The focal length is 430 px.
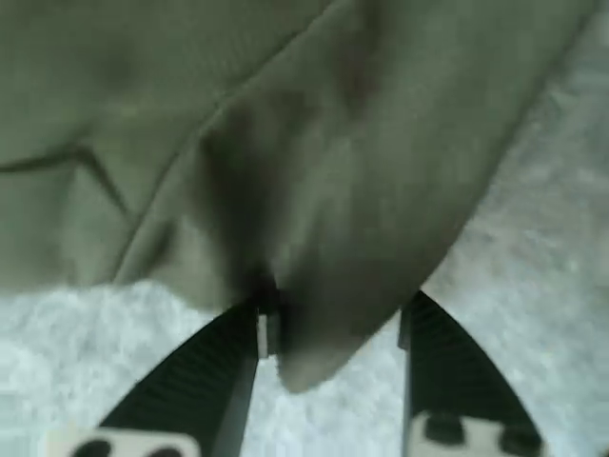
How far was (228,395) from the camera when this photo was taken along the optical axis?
0.089 metres

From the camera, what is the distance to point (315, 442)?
151 millimetres

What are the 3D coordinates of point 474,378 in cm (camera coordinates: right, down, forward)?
(3.6, 3.1, 8.9)

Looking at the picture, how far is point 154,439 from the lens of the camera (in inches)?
2.91

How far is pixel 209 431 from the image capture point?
80mm

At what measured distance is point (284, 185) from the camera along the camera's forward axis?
0.118 meters

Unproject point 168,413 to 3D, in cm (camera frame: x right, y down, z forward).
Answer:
(-2.5, 3.7, 8.4)

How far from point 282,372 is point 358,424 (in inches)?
1.52

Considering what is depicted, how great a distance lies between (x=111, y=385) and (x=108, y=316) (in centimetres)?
2.7

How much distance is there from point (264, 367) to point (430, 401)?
5.6cm

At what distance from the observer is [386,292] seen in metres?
0.123

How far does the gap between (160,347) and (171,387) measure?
3.7 cm

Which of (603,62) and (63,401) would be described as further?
(63,401)

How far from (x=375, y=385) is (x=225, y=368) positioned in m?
0.063

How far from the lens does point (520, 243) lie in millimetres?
118

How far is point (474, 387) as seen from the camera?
8.6cm

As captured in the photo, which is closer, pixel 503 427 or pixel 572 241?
pixel 503 427

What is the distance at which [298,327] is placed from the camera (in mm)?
124

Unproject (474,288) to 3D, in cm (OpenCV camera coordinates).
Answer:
(5.1, 1.9, 12.4)

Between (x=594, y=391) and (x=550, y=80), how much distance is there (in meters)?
0.113

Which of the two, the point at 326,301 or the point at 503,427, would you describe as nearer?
the point at 503,427
